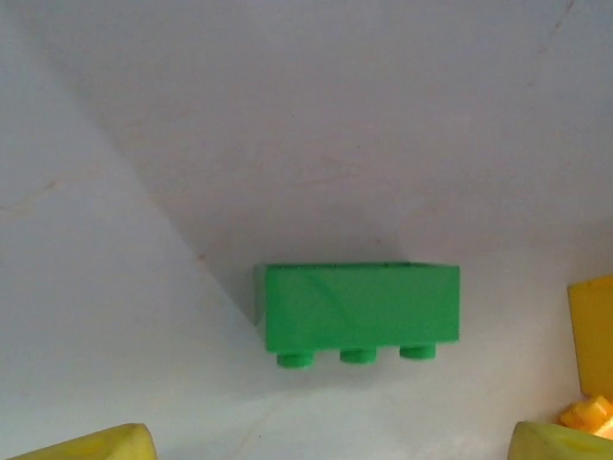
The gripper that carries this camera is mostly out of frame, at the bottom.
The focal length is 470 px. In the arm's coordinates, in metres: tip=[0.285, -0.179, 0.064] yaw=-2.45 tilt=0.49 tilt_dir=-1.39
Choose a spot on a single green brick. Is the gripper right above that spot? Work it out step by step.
Single green brick: at (359, 307)
Going straight down, the gripper lands at: (291, 388)
Gap right in the picture ≈ 0.011 m
Gap up in the picture ≈ 0.027 m
Picture right, in the arm's axes = (cos(yaw), sin(yaw)) = (cos(-2.45), sin(-2.45)) = (-0.770, -0.638)
Picture up, in the arm's axes = (-sin(yaw), cos(yaw)) = (0.638, -0.770)
Move = gap right * picture right + gap up * picture up = 0.011 * (-0.770, -0.638) + 0.027 * (0.638, -0.770) = (0.009, -0.028) m
New position = tip + move = (0.285, -0.179) + (0.009, -0.028) = (0.294, -0.207) m
Length of the move = sqrt(0.009^2 + (-0.028)^2) = 0.029 m
Lined up (within 0.02 m)? 0.029 >= 0.02, so no
